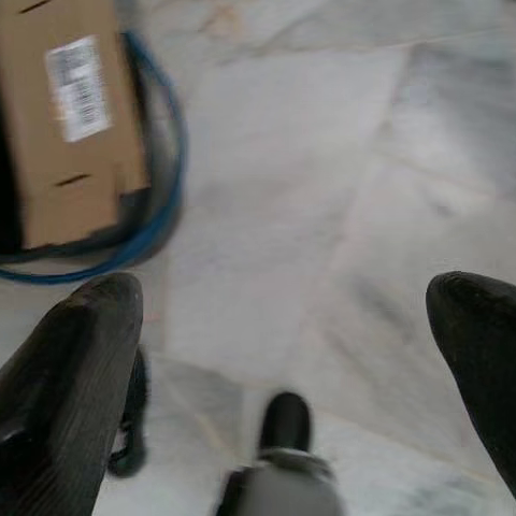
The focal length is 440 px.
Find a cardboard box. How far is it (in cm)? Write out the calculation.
Pixel: (63, 81)
Edge pixels: (6, 126), (134, 102)
Size in pixels = √((134 - 6)² + (126 - 102)²) = 130 px
Real size ≈ 12.6 cm
Distance from the camera = focal length · real size / size in pixels = 440 · 12.6 / 130 = 42.6 cm
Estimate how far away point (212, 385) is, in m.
0.638
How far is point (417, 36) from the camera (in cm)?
65.1
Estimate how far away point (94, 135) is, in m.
0.392
